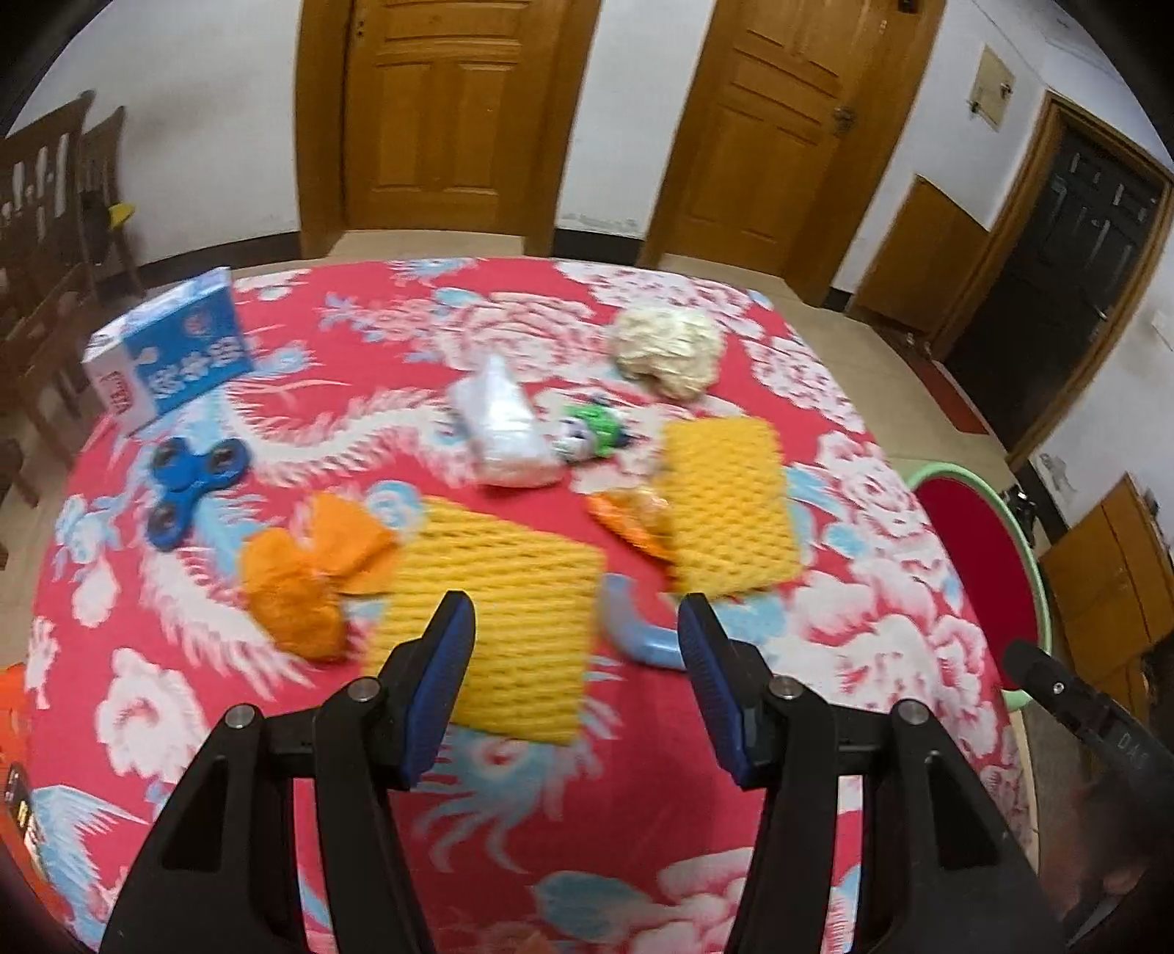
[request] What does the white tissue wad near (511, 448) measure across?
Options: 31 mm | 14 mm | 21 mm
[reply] 31 mm
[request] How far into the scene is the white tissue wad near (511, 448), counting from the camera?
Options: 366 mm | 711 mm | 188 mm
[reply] 188 mm
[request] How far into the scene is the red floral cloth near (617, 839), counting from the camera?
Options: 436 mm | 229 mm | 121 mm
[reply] 121 mm
